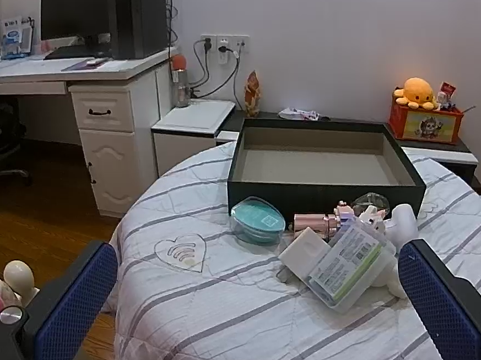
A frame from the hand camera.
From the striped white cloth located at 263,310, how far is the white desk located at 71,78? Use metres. Around 1.300 m, point to point.
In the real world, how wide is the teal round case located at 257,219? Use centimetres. That'd be about 7.2 cm.
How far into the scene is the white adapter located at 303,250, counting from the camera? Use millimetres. 359 mm from the camera.
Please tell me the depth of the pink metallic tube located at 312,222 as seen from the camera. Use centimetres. It's roughly 39.5 cm from the lens.
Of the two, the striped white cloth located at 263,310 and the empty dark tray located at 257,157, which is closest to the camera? I'd say the striped white cloth.
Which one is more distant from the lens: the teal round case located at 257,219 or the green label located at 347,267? Probably the teal round case.
